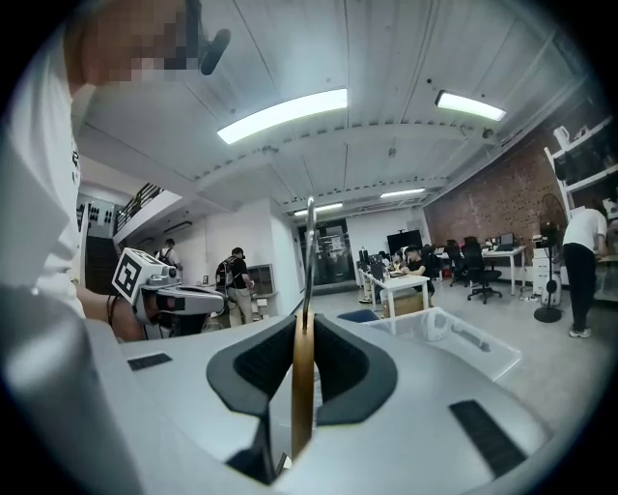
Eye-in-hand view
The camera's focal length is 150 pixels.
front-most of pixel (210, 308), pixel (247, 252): Pixel (210, 308)
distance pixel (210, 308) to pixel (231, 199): 348 cm
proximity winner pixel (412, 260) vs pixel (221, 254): Pixel (412, 260)
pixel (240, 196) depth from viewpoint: 301 cm
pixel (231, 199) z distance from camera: 303 cm
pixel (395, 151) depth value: 212 cm
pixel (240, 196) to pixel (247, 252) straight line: 127 cm
